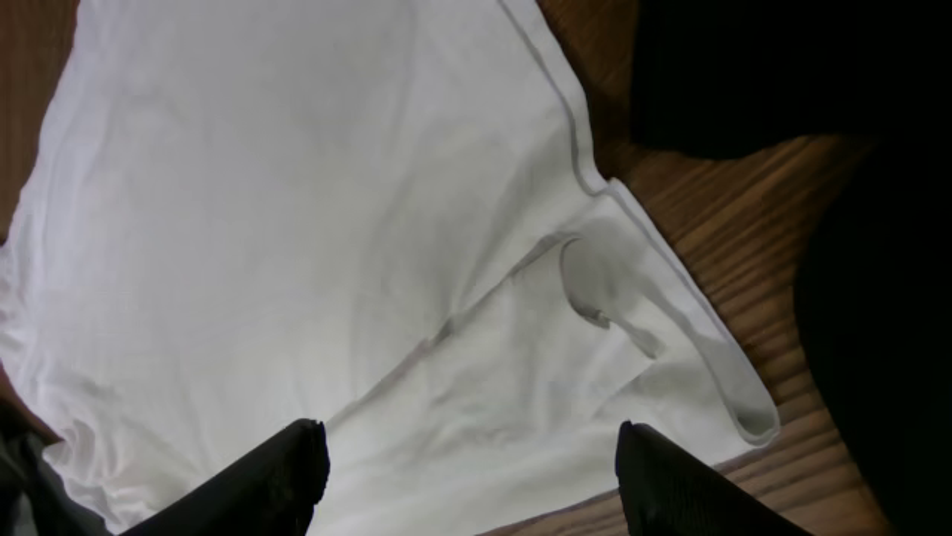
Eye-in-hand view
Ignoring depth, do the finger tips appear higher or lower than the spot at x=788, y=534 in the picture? Higher
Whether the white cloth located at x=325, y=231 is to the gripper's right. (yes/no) No
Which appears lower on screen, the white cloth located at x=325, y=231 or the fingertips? The fingertips
